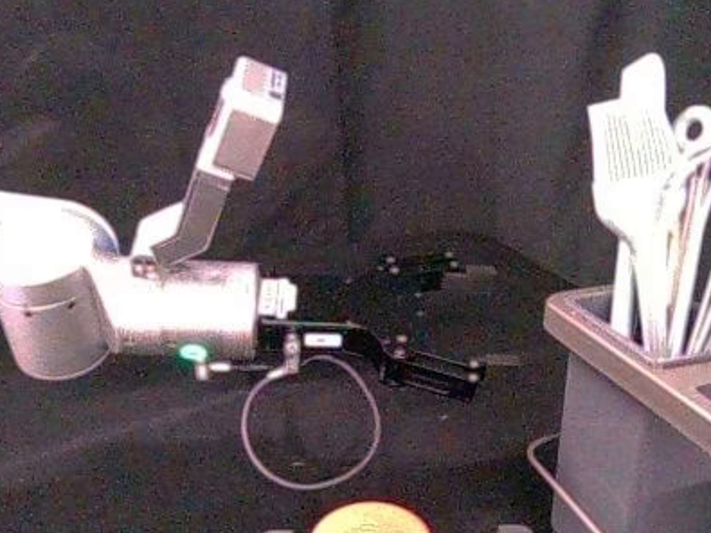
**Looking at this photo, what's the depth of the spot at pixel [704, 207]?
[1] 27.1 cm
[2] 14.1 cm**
[1] 27.1 cm

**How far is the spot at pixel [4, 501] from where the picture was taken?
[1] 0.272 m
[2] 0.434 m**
[2] 0.434 m

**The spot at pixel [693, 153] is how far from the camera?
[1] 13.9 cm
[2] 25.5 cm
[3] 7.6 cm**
[2] 25.5 cm

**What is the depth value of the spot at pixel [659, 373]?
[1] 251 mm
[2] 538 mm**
[1] 251 mm

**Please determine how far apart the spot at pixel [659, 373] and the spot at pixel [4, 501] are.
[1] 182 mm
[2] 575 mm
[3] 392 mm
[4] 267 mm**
[3] 392 mm

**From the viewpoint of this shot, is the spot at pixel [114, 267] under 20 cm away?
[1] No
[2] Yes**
[1] No

